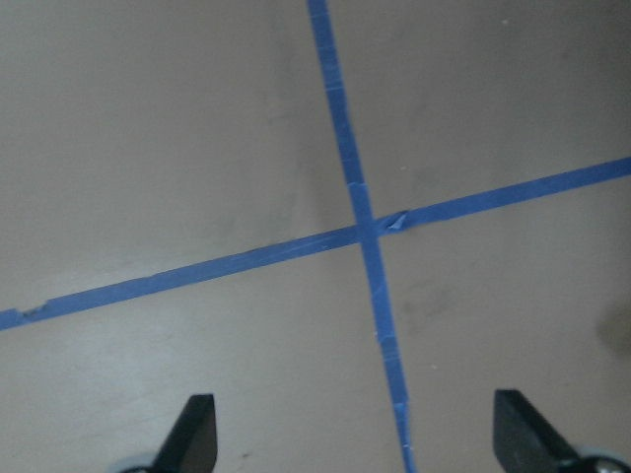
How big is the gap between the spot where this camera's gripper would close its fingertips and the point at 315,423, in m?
0.113

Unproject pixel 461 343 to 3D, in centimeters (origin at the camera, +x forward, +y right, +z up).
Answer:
(26.1, 8.3, -6.0)

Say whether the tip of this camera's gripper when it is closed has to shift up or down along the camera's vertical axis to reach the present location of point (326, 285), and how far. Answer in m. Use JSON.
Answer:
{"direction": "up", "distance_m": 0.032}

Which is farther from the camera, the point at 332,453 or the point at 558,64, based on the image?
the point at 332,453

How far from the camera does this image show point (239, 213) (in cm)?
24.4

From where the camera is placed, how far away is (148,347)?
0.249 m

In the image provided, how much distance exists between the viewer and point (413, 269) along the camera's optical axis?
25.4 centimetres

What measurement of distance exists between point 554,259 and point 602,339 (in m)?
0.058

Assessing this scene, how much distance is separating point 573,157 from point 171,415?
265mm

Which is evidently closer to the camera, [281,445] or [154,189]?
[154,189]

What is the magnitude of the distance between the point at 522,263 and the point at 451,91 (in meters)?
0.104

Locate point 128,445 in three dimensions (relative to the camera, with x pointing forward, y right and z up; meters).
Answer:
(0.255, -0.105, -0.116)

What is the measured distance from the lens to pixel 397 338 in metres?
0.258

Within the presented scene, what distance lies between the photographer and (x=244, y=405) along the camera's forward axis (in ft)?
0.844

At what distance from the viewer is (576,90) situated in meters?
0.247

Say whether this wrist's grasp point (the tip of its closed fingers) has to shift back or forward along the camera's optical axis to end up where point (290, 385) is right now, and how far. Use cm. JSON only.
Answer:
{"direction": "forward", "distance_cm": 9.7}

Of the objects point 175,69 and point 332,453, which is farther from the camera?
point 332,453

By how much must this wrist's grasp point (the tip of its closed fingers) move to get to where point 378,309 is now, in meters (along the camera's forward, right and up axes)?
(0.095, 0.022, 0.018)

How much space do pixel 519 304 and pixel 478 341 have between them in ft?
0.103

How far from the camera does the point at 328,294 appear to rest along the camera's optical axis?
252 millimetres

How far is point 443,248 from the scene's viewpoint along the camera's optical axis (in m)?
0.254

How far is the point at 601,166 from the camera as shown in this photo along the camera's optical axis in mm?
253

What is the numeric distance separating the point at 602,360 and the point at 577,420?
0.129 ft

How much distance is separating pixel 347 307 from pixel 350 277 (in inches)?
0.68

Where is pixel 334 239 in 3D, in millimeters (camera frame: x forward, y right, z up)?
(249, 10, -1)
